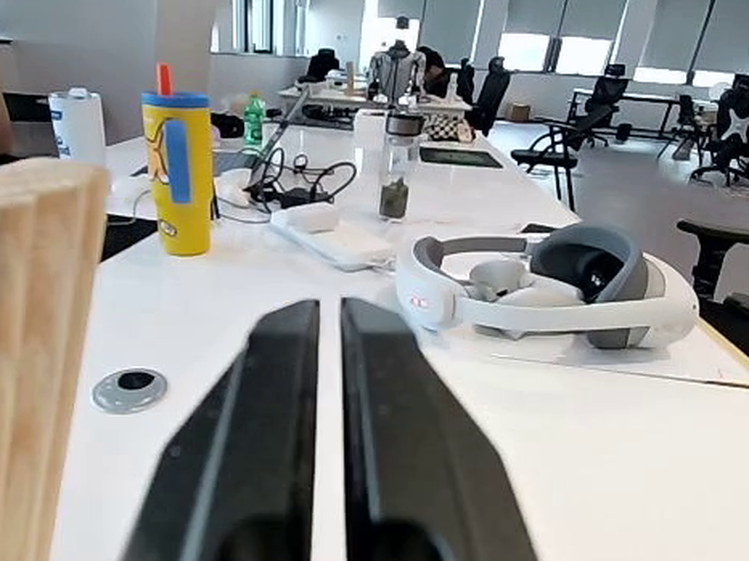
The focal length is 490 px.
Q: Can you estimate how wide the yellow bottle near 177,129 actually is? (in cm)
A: 8.0 centimetres
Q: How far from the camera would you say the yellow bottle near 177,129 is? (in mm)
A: 594 millimetres
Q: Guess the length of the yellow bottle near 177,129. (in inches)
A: 8.2 inches
